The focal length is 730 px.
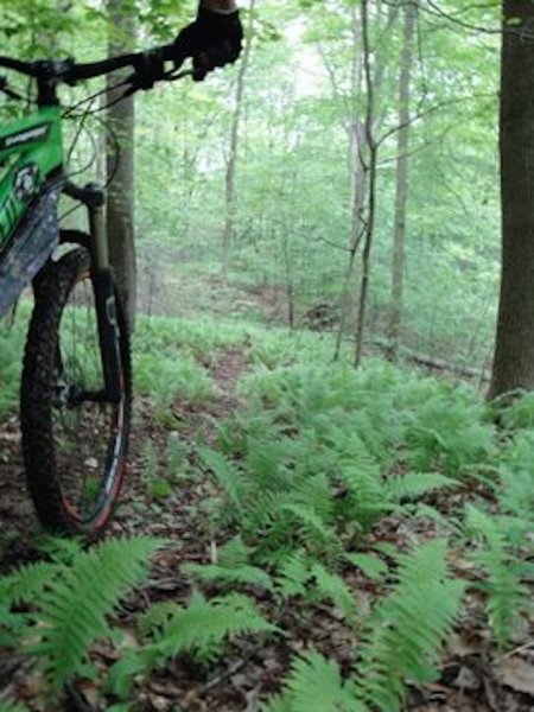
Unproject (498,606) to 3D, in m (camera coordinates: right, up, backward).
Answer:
(0.82, -0.89, -2.59)

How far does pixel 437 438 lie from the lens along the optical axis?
14.9ft

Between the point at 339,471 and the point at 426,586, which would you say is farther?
the point at 339,471

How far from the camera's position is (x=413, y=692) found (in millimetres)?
2287

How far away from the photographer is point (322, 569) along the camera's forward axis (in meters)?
2.72

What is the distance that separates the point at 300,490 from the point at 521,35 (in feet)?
15.3

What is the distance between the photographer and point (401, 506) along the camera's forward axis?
142 inches

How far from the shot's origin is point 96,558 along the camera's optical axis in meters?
2.17

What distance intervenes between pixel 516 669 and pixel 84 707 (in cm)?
139

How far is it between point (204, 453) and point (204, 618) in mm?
1535

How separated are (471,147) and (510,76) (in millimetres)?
11547

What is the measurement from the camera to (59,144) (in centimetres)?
309

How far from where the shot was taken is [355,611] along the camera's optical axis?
103 inches

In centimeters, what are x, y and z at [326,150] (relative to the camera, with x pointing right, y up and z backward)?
(200, 688, -2452)

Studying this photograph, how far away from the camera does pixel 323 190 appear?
71.7 feet

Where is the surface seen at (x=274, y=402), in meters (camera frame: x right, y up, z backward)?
(0.08, -0.48, -7.47)

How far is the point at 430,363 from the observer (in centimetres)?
1762

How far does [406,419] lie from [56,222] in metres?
3.11

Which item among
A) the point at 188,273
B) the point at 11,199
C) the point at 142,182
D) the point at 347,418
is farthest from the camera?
the point at 188,273

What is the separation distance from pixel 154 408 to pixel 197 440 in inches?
43.3

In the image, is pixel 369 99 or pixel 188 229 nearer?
pixel 369 99

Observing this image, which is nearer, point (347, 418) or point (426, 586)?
point (426, 586)

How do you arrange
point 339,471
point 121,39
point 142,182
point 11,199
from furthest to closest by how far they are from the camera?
point 142,182 → point 121,39 → point 339,471 → point 11,199
